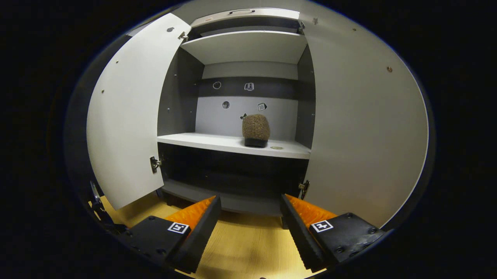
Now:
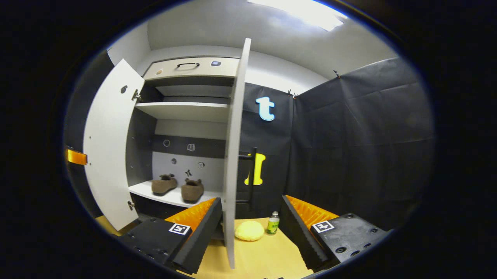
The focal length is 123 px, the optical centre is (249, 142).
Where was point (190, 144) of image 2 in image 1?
[248, 83]
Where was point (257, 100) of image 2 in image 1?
hidden
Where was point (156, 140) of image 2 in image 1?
[203, 84]
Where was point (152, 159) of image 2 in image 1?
[197, 106]
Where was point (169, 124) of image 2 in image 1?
[220, 67]
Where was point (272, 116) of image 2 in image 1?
hidden
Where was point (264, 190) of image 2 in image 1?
hidden
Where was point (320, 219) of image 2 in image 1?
on the gripper
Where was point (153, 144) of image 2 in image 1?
[199, 89]
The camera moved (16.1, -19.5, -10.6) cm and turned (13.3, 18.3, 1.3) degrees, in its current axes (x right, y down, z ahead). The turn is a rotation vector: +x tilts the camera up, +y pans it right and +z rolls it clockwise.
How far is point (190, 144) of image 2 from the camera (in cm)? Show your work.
Same point in image 1: (248, 83)
Lens distortion: too large to triangulate
Depth: about 65.1 cm
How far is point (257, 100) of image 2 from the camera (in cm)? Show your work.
Same point in image 1: hidden, so can't triangulate
Depth: about 119.8 cm
